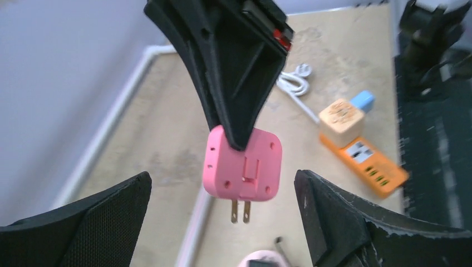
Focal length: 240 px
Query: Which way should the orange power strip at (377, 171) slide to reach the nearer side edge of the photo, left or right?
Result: Right
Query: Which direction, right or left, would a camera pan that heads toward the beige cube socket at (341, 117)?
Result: Right
